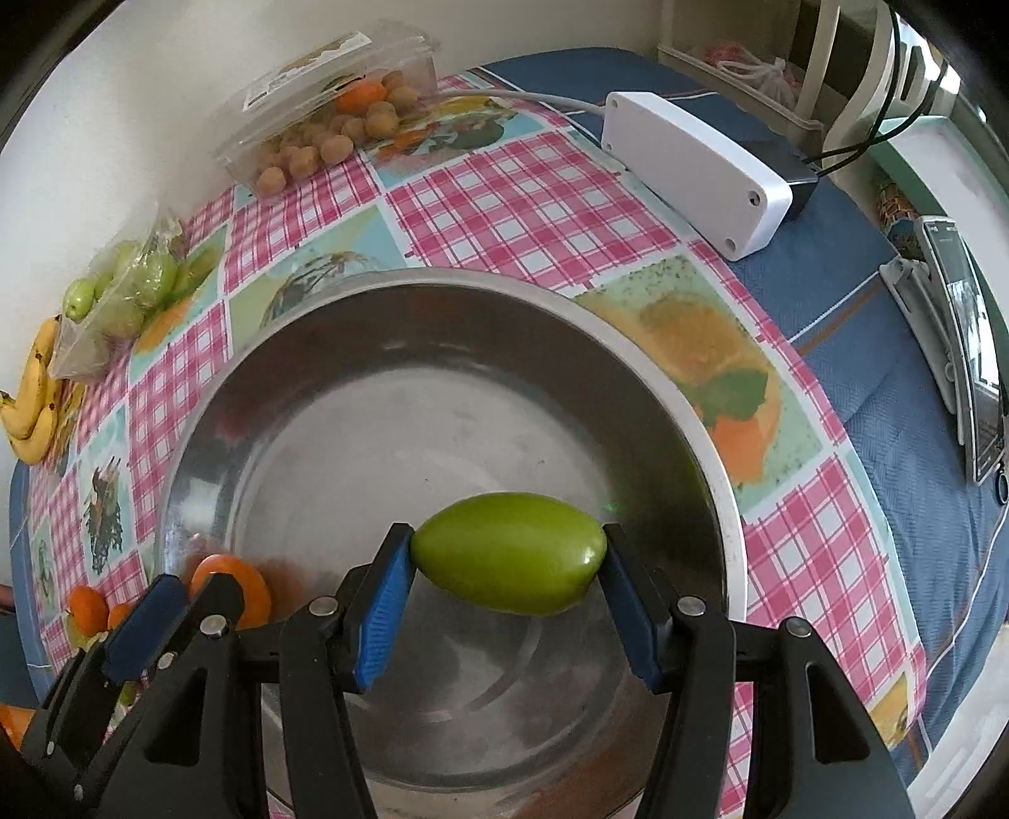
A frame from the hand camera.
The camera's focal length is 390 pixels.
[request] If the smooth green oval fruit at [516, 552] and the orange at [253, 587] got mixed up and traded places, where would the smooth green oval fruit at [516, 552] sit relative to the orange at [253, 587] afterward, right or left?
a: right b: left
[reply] b
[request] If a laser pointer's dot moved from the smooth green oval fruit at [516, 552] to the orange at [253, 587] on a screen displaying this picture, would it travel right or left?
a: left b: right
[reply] a
